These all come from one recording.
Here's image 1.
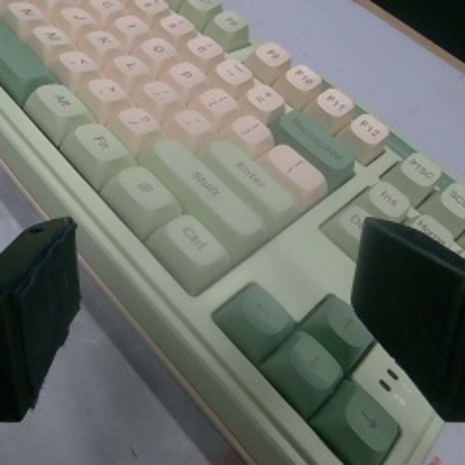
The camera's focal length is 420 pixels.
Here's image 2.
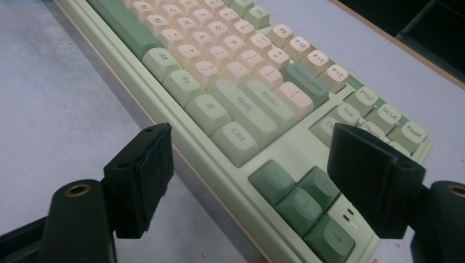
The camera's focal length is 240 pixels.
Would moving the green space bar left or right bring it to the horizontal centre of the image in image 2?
right
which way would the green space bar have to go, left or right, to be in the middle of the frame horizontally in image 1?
right
